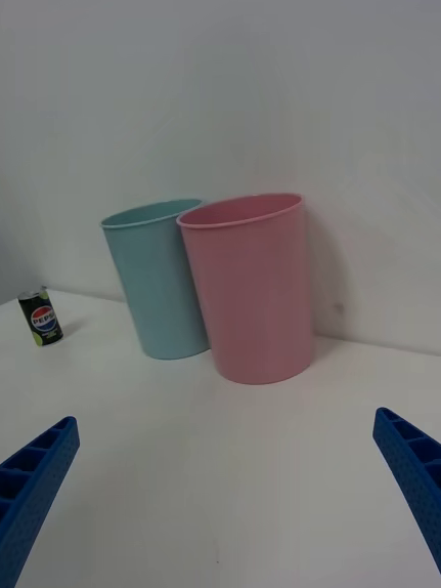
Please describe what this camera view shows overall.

Two open bins, one pink and one teal, stand on a white surface in front of a plain pale wall. A small dark drink can sits off to the left. Blue gripper fingers reach in from both lower edges of the picture.

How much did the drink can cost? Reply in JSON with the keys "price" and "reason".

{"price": null, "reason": "The photo doesn't show what the can cost."}

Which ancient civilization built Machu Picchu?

The Inca

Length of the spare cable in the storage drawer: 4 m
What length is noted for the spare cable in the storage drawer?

4 m

Check the photo: how much farther is the spot at x=79, y=187 than the pink bin at pixel x=252, y=287 in centimetres?

approx. 36.5 cm

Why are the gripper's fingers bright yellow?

The gripper's fingers are actually blue, not yellow.

